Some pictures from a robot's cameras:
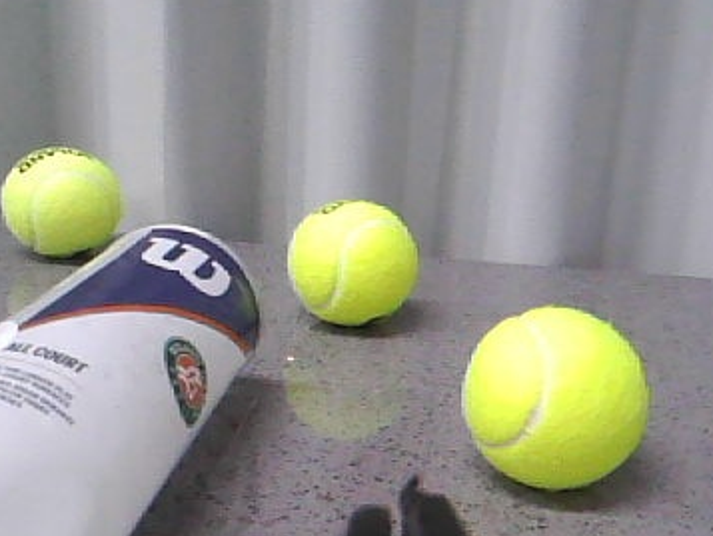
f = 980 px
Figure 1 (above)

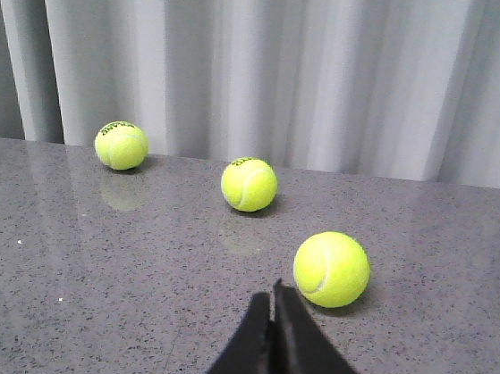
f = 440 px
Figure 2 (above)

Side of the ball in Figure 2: right.
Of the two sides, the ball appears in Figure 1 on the right.
